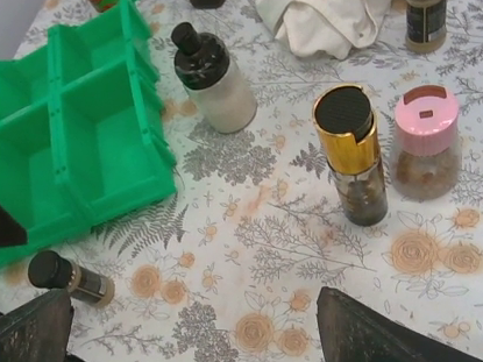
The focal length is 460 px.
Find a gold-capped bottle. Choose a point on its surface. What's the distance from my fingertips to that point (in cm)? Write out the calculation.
Where the fingertips would meet: pixel (192, 300), depth ≈ 14.9 cm
Gold-capped bottle: pixel (342, 111), depth ≈ 31.6 cm
Forward = object depth - fingertip depth = 31.6 - 14.9 = 16.7 cm
Right of the fingertips ≈ 10.2 cm
Down from the fingertips ≈ -11.0 cm
Distance = √(forward² + right² + down²) = √(16.7² + 10.2² + (-11.0)²) = 22.4 cm
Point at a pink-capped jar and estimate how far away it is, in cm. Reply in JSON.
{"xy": [425, 149], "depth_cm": 37.0}
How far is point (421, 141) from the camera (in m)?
0.361
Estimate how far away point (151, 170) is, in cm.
53.1
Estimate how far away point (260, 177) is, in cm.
52.4
